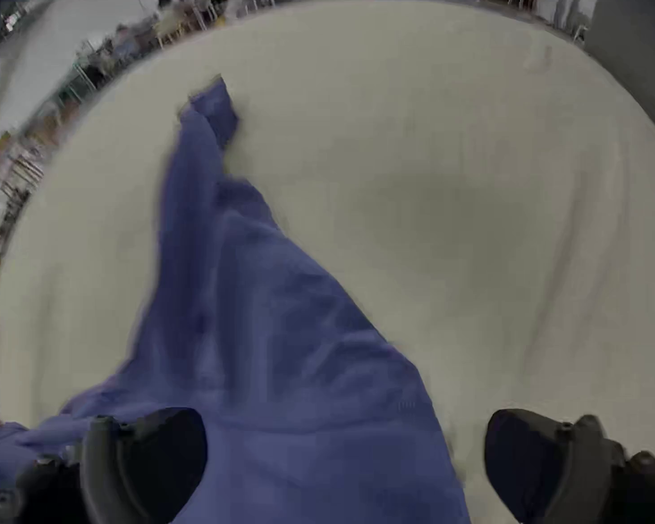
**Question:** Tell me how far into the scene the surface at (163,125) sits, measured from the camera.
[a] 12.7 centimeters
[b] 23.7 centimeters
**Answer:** b

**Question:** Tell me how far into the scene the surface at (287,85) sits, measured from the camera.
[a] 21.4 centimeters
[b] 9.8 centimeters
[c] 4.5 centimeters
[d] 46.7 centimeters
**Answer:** a

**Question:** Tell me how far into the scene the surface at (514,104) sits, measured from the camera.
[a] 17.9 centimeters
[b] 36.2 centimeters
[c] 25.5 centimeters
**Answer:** a

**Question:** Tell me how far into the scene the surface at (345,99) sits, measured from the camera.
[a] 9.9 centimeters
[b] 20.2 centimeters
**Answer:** b

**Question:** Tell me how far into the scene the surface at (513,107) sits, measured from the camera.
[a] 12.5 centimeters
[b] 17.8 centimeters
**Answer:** b

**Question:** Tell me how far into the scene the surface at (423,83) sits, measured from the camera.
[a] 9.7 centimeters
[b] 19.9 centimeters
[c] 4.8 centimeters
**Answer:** b

